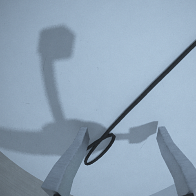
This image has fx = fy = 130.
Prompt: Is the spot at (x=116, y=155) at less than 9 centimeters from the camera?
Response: no

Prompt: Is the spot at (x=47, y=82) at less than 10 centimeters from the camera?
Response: no

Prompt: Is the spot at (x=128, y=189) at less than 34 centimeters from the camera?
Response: yes

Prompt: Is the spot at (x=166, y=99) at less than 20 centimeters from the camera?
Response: yes

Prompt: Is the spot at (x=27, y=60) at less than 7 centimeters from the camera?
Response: no

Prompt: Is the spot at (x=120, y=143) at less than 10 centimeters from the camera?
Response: no

